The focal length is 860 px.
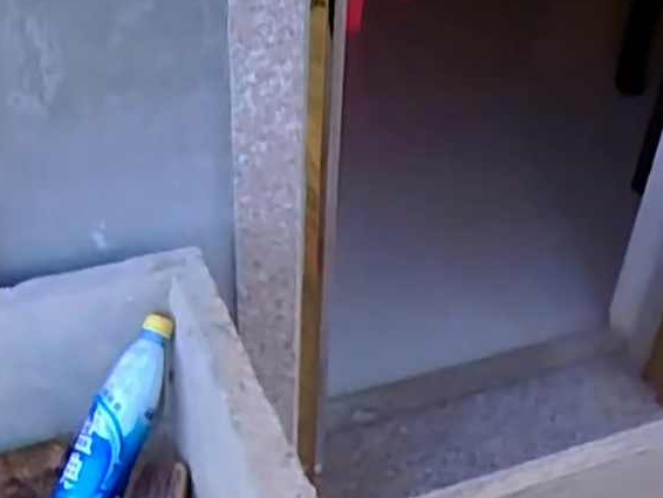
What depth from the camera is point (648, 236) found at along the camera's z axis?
168.9 cm

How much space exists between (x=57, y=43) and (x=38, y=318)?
0.855ft

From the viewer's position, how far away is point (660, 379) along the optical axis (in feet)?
5.78

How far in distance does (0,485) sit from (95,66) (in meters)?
0.42

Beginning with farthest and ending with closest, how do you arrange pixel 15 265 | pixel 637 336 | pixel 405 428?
1. pixel 637 336
2. pixel 405 428
3. pixel 15 265

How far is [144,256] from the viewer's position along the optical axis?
89.4 centimetres

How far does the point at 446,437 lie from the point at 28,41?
3.522 feet

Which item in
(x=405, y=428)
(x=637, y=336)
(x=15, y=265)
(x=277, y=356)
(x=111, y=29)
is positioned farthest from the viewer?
(x=637, y=336)

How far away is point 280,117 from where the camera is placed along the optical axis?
3.037 feet

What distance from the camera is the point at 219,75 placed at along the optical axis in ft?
2.83

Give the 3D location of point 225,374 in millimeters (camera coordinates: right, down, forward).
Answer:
(-94, 111, 760)

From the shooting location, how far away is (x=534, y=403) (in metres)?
1.68

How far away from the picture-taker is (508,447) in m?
1.56

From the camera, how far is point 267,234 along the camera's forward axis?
1.00m

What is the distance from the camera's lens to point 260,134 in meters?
0.92

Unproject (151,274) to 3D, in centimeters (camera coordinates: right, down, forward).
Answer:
(-18.1, 2.6, 86.3)

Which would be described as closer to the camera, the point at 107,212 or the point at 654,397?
the point at 107,212

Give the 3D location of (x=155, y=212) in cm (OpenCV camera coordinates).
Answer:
(-18.7, -3.9, 90.8)

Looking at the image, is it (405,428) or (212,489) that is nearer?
(212,489)

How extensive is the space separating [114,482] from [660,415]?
1165 mm

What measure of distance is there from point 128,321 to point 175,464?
15.1 cm

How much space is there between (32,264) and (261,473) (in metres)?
0.36

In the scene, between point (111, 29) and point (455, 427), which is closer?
point (111, 29)
